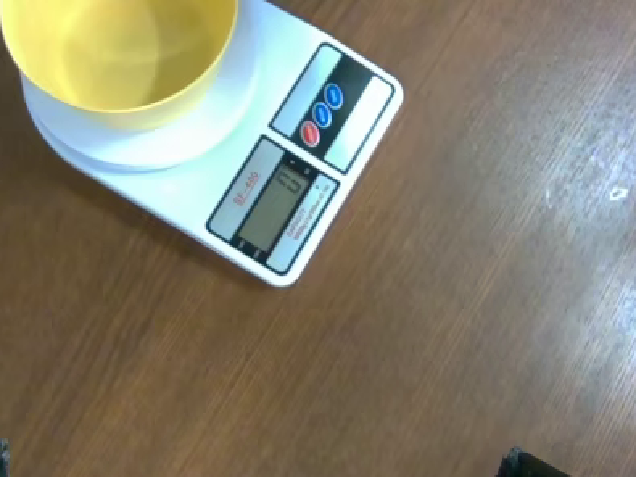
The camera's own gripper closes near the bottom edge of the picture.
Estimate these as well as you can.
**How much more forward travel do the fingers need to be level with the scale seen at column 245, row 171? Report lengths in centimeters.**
23.9 cm.

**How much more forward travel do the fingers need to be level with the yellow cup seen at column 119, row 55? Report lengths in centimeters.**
25.9 cm.

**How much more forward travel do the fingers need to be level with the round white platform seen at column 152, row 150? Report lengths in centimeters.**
23.2 cm.

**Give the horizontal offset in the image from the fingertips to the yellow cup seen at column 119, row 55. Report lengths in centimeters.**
Left 8.0 cm.

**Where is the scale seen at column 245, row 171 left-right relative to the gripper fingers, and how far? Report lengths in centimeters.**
Left 0.7 cm.

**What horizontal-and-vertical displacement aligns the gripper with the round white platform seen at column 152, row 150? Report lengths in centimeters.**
Left 6.0 cm / up 1.3 cm.

